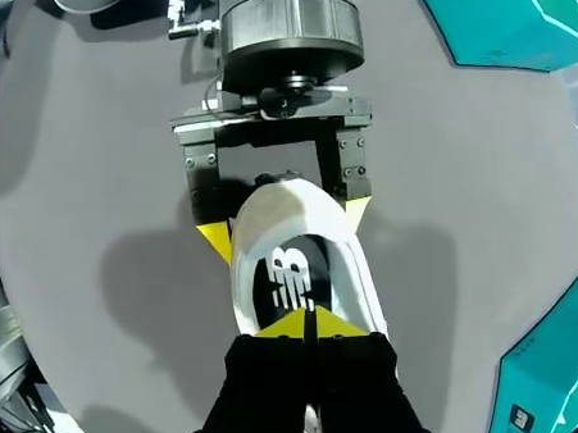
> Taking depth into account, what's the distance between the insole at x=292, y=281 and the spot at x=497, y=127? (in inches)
about 12.0 in
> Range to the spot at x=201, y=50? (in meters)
about 0.212 m
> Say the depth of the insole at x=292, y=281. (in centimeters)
about 18.5 cm
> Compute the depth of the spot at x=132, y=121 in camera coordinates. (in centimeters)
about 20.7 cm
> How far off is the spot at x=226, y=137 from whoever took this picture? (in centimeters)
about 21.2 cm
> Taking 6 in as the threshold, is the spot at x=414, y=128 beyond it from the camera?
yes
